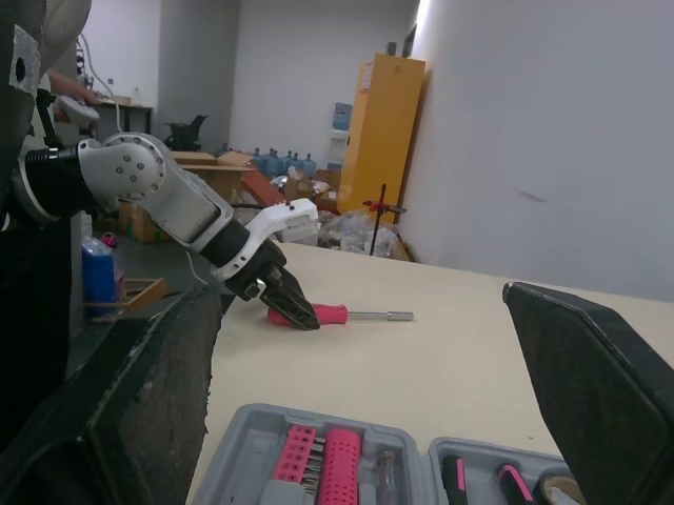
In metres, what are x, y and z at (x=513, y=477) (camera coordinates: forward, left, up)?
(0.254, -0.109, -0.139)

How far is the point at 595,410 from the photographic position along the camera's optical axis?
6.8cm

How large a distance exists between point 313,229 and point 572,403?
373 millimetres

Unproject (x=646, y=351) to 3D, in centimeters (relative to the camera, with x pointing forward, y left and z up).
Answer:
(6.4, -4.8, -1.5)

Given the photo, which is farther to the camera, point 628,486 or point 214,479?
point 214,479

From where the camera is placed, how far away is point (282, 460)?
23.8 cm

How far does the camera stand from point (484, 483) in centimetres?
25.6

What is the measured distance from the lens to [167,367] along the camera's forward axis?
6.7cm

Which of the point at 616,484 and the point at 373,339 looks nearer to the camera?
the point at 616,484

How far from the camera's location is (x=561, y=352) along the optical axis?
77 mm

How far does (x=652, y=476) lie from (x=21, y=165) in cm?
41.8

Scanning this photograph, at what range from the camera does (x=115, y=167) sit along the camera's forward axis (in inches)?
13.35

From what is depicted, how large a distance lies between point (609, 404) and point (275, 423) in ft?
0.795

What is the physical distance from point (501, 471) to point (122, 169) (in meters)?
0.361

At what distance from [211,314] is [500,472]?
9.87 inches

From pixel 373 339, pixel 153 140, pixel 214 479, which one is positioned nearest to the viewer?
pixel 214 479

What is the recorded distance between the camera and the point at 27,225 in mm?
361

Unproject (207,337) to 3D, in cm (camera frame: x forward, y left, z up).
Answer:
(9.1, 2.8, -1.9)

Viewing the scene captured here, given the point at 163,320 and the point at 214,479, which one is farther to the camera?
the point at 214,479

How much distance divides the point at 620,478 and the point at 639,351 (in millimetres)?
19

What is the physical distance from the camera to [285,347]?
14.83 inches

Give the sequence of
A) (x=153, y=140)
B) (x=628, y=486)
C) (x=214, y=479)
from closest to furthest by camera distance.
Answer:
(x=628, y=486), (x=214, y=479), (x=153, y=140)

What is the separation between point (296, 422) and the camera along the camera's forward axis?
0.270 m
